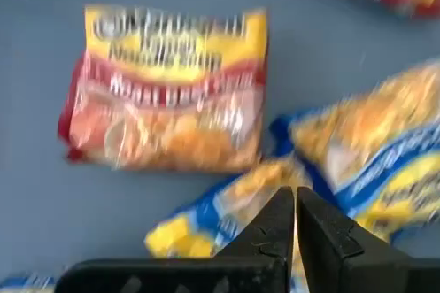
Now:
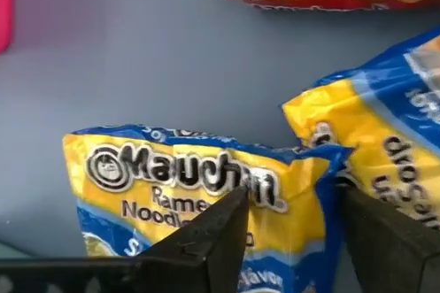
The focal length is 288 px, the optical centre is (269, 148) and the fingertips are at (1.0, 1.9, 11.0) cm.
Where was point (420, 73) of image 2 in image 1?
[223, 210]
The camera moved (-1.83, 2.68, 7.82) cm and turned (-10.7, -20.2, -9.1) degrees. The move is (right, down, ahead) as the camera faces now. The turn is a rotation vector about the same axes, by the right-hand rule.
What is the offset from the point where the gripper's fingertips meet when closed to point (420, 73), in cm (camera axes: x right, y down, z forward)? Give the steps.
Match in image 1: (223, 210)
Lens distortion: small
With the camera's turn undone = (223, 210) rotated by (10.7, 20.2, 9.1) degrees = (321, 155)
Shift in x = 321 - 420 = -99 px
Pixels from centre = 321 - 269 = 52 px
Depth = (focal length · move right - pixels from centre · move ahead) / shift = (288 · (-1.83) - 52 · 7.82) / (-99) = (-527.04 - 406.64) / (-99) = -933.68 / (-99) = 9.4 cm
Right of the camera = (x - centre x) · depth / focal length = (420 - 269) · 9.4 / 288 = 4.9 cm
Down from the camera = (y - centre y) · depth / focal length = (73 - 148) · 9.4 / 288 = -2.4 cm
Offset = (right, down, depth) - fingertips = (4.9, -2.4, 9.4) - (1.0, 1.9, 11.0) = (3.9, -4.3, -1.6) cm
Would closing now pinch that exact spot? no
